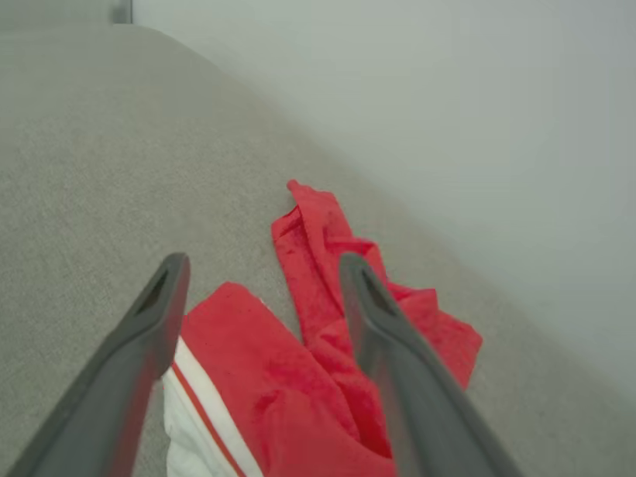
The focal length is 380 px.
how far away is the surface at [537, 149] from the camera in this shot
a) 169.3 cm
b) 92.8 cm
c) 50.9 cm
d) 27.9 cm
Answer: c)
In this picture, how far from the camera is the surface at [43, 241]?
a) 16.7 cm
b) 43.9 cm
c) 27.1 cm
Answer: c)
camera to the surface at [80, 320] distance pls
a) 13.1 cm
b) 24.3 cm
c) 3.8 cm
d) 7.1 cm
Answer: b)
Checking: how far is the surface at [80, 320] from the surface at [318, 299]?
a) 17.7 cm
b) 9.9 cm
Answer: a)
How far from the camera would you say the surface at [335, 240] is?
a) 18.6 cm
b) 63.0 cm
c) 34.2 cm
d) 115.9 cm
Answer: c)
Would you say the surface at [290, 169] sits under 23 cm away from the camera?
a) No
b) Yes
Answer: a)
